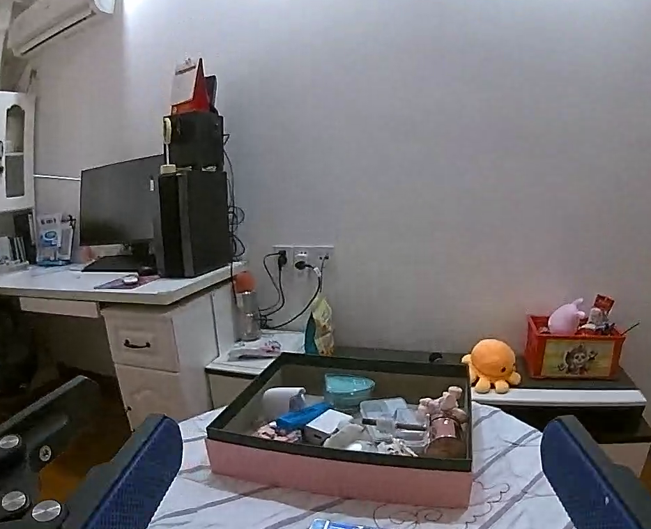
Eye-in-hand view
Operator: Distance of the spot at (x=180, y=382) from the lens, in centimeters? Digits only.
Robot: 126.9
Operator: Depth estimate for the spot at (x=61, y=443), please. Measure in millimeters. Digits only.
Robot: 110
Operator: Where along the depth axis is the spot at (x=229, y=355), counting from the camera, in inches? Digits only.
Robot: 57.5
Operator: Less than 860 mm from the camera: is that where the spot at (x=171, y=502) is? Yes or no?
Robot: Yes
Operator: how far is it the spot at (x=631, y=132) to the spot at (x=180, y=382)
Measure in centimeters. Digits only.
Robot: 178.4
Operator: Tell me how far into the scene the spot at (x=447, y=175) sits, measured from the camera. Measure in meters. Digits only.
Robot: 1.449
